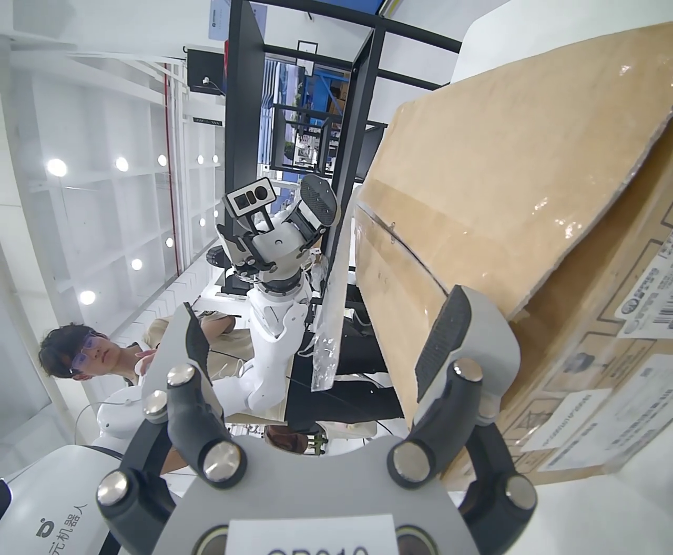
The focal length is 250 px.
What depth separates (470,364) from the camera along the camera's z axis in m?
0.072

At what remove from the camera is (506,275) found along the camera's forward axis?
92 millimetres

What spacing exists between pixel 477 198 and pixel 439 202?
33 mm

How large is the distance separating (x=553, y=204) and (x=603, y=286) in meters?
0.030

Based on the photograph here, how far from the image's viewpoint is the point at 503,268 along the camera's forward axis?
9.4 centimetres

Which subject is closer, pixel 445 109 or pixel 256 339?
pixel 445 109

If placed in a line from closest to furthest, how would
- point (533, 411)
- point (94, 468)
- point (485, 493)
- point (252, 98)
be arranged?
point (485, 493) → point (533, 411) → point (94, 468) → point (252, 98)

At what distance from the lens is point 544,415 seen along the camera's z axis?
0.102 metres

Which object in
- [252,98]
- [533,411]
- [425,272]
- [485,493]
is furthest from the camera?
[252,98]

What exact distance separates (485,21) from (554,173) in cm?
52.6

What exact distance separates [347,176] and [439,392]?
27.17 inches

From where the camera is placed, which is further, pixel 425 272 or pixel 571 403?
pixel 425 272

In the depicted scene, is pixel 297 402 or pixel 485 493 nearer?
pixel 485 493

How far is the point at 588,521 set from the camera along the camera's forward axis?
179mm

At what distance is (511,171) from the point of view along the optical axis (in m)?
0.105

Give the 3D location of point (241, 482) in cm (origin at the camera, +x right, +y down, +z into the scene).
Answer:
(-2.0, 4.6, 5.6)

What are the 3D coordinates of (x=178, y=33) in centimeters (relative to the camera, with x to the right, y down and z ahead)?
(-181.5, -289.9, 274.8)

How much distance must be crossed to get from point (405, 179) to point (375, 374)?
0.816m

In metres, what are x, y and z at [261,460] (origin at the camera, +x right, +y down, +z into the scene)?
(-0.017, 0.044, 0.060)

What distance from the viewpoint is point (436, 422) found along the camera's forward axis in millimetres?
64

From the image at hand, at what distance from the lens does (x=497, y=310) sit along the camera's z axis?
8.4 cm

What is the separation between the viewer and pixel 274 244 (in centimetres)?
30.3

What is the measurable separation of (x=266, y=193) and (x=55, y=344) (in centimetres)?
95.3
